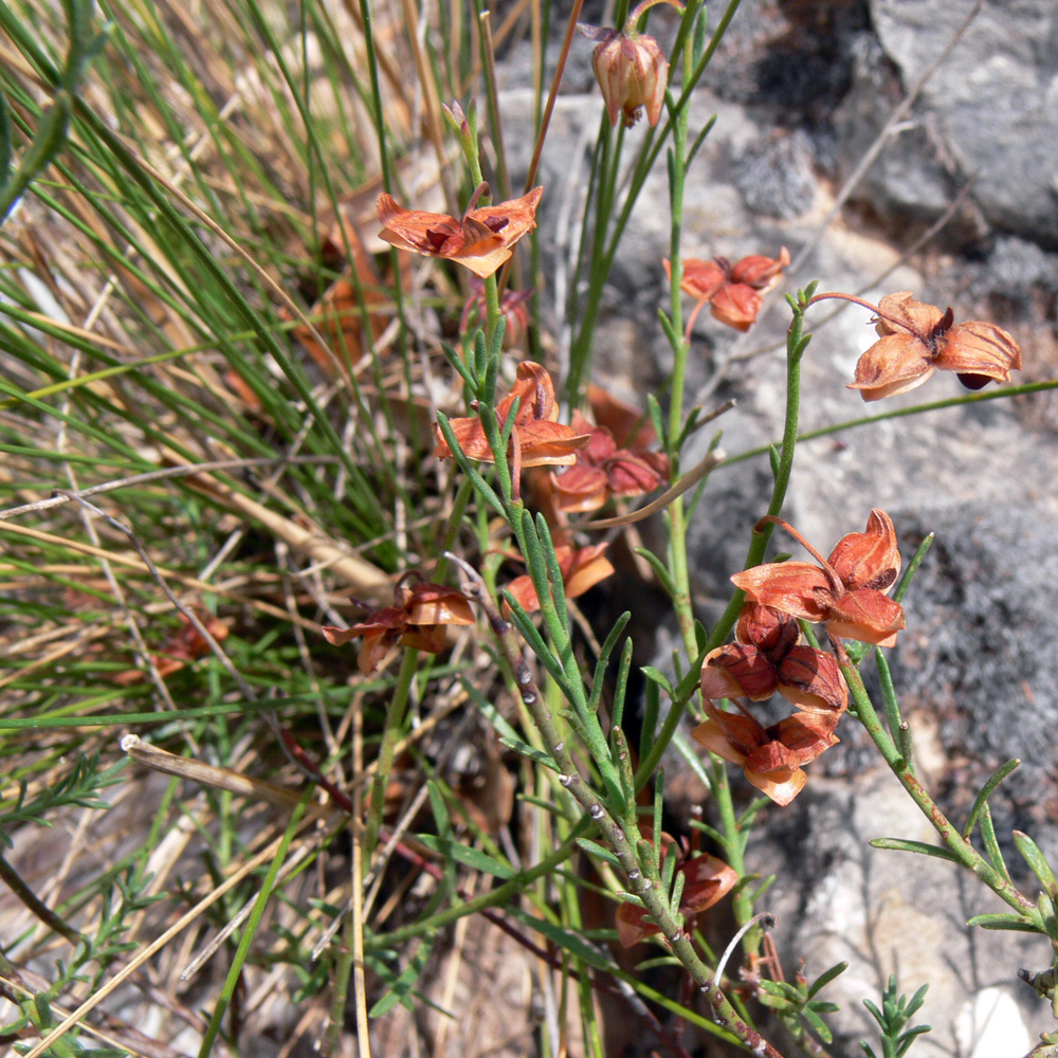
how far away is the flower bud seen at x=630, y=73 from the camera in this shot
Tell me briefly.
The flower bud seen at x=630, y=73 is at a depth of 0.123m.
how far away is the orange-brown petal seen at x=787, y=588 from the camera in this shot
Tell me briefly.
The orange-brown petal seen at x=787, y=588 is at a depth of 0.102m.
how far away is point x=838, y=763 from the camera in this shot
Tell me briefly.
Point x=838, y=763 is at a depth of 0.167m.
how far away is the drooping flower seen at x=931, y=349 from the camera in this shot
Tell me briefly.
The drooping flower seen at x=931, y=349 is at a depth of 0.110m.
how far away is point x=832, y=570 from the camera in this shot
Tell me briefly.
Point x=832, y=570 is at a depth of 0.104m.
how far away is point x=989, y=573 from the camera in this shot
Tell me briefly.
Point x=989, y=573 is at a depth of 0.179m.
